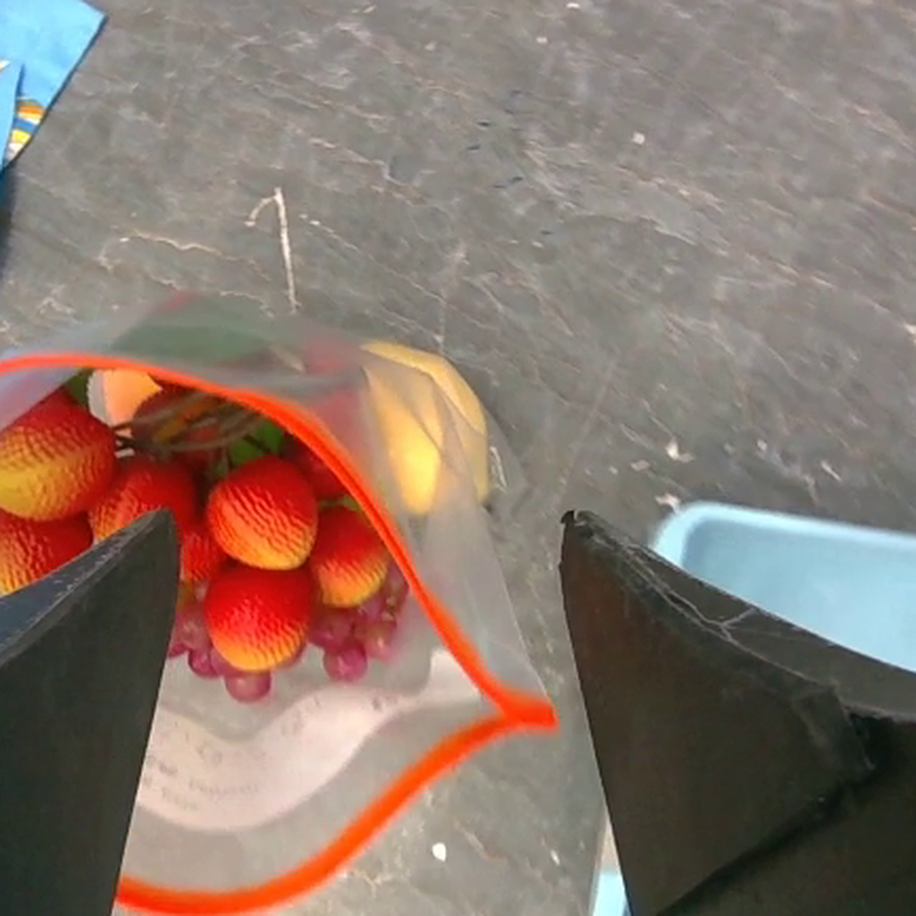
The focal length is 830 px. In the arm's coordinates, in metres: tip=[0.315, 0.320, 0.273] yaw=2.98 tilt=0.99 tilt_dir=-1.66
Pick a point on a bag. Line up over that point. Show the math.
Bag: at (277, 769)
Where the gripper would land: (428, 516)
Gap right in the picture ≈ -0.042 m
Gap up in the picture ≈ -0.079 m
Picture right, in the arm's axes = (cos(yaw), sin(yaw)) = (cos(2.98), sin(2.98)) = (-0.987, 0.161)
Picture up, in the arm's axes = (-sin(yaw), cos(yaw)) = (-0.161, -0.987)
Move = gap right · picture right + gap up · picture up = -0.042 · (-0.987, 0.161) + (-0.079) · (-0.161, -0.987) = (0.054, 0.071) m
New position = tip + move = (0.315, 0.320) + (0.054, 0.071) = (0.369, 0.391) m
Distance to move = √(0.054² + 0.071²) = 0.089 m
Lined up to begin with (within 0.02 m)? 0.089 ≥ 0.02, so no
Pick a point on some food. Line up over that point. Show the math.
Food: at (47, 469)
Where the gripper would land: (428, 516)
Gap right in the picture ≈ -0.101 m
Gap up in the picture ≈ 0.014 m
Picture right, in the arm's axes = (cos(yaw), sin(yaw)) = (cos(2.98), sin(2.98)) = (-0.987, 0.161)
Picture up, in the arm's axes = (-sin(yaw), cos(yaw)) = (-0.161, -0.987)
Move = gap right · picture right + gap up · picture up = -0.101 · (-0.987, 0.161) + 0.014 · (-0.161, -0.987) = (0.097, -0.030) m
New position = tip + move = (0.315, 0.320) + (0.097, -0.030) = (0.412, 0.290) m
Distance to move = √(0.097² + (-0.030)²) = 0.102 m
Lined up to begin with (within 0.02 m)? 0.102 ≥ 0.02, so no
